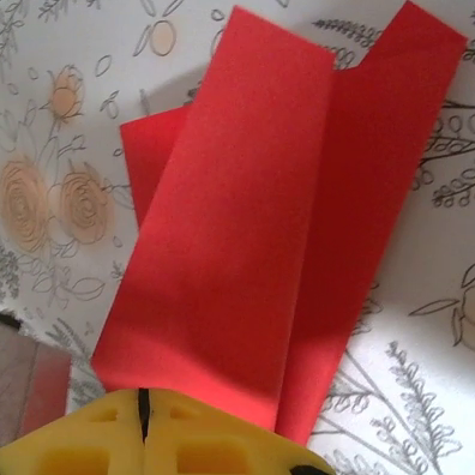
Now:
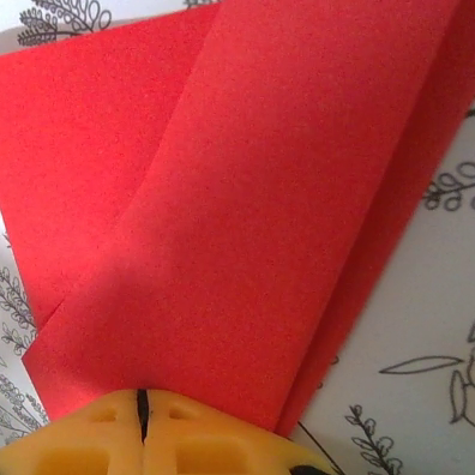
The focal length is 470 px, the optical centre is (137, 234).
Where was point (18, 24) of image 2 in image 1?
[185, 96]
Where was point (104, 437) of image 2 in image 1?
on the gripper
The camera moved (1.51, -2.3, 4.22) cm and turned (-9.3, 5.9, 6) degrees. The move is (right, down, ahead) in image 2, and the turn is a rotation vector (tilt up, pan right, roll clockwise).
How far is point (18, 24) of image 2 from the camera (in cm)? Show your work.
In image 1: (185, 96)
Lens distortion: small
Corrected for the turn = (185, 96) rotated by (9.3, -5.9, -6) degrees = (118, 7)
Shift in x = 118 - 18 = 100 px
Pixels from centre = 118 - 137 = -19 px
Depth = (focal length * move right - pixels from centre * move ahead) / shift = (470 * 1.51 - (-19) * 4.22) / 100 = (709.7 - (-80.18)) / 100 = 789.88 / 100 = 7.9 cm
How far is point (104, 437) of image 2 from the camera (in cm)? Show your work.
In image 1: it moves with the camera, so can't triangulate
Estimated depth: about 7.1 cm
